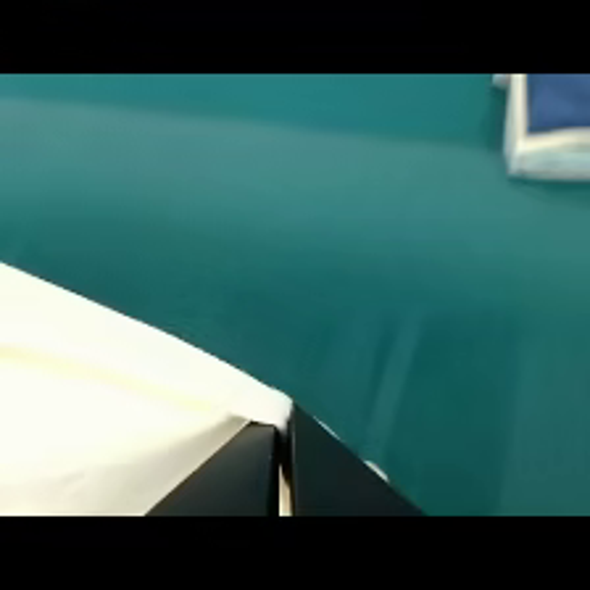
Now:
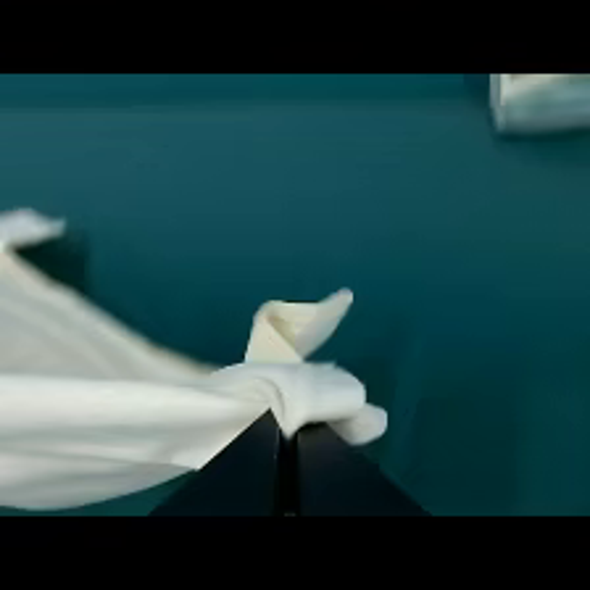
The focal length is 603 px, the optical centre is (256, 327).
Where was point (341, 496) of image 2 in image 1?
on the gripper
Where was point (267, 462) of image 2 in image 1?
on the gripper
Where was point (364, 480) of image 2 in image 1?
on the gripper
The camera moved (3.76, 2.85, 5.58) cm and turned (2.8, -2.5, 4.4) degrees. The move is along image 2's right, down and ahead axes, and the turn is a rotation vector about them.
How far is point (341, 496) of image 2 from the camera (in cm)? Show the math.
In image 1: it moves with the camera, so can't triangulate
Depth ≈ 11.4 cm
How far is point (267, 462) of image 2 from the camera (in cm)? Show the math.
In image 1: it moves with the camera, so can't triangulate
Depth ≈ 13.1 cm
